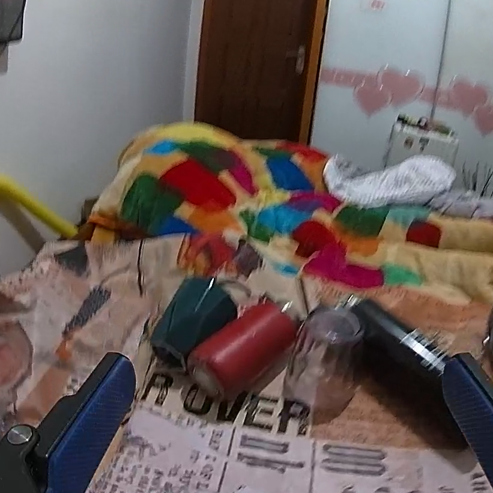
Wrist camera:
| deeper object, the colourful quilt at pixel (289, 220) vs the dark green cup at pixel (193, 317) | colourful quilt |
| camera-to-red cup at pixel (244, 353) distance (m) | 0.336 |
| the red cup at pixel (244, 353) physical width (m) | 0.066 |
